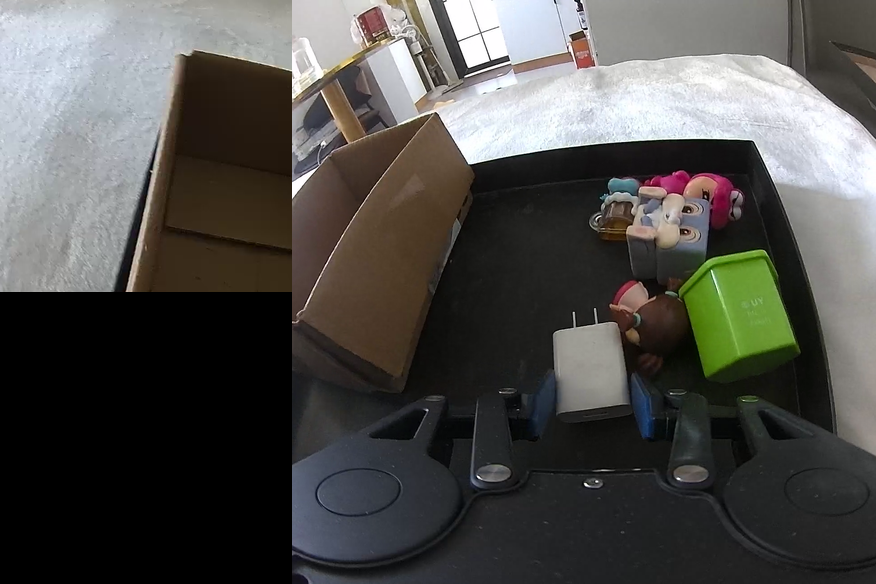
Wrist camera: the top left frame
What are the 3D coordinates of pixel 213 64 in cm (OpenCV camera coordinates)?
(4.0, -5.0, 23.8)

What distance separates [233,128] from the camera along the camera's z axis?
0.268 m

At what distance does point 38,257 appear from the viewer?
0.267 meters

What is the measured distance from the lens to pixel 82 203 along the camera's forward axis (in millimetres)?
301

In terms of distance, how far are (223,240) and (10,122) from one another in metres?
0.235

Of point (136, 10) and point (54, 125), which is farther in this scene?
point (136, 10)

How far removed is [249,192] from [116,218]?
9.8cm

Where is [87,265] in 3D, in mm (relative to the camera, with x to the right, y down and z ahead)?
(-40, 81, 265)

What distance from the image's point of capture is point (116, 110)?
0.383 meters

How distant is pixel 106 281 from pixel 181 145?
109mm

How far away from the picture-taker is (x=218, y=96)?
0.832 ft

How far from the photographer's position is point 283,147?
269 millimetres

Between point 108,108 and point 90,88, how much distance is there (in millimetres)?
38

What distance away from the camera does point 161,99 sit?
398mm

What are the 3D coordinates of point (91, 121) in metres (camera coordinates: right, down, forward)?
(-0.050, -0.023, 0.370)

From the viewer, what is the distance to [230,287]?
22.6cm

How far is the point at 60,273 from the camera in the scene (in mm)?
260

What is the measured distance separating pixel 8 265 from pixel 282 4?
0.526 meters

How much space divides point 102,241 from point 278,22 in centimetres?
41.1
